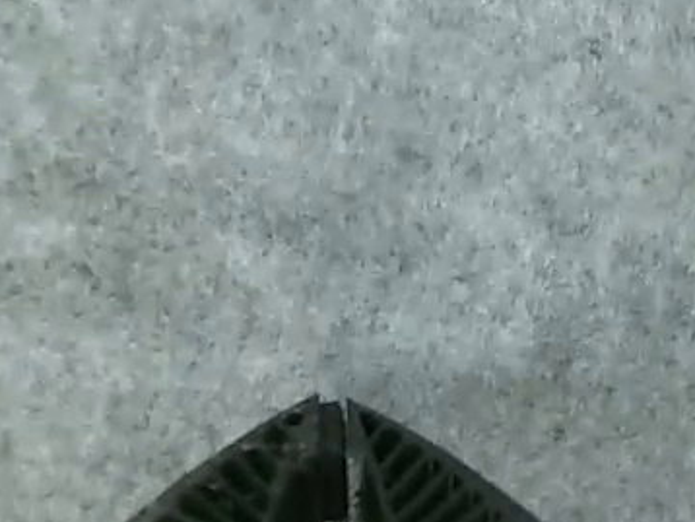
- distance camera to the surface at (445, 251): 0.136 m.
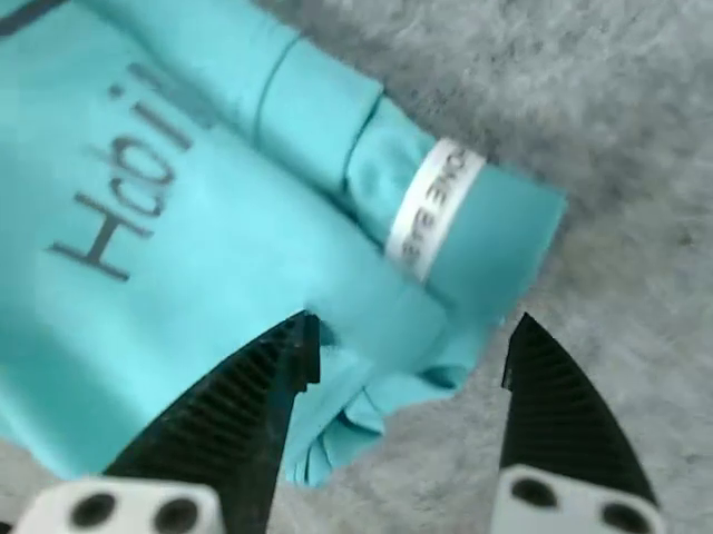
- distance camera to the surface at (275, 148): 0.123 m.
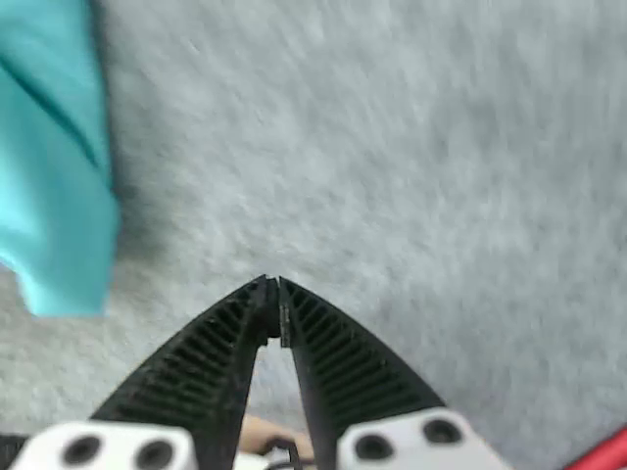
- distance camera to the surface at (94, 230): 0.204 m.
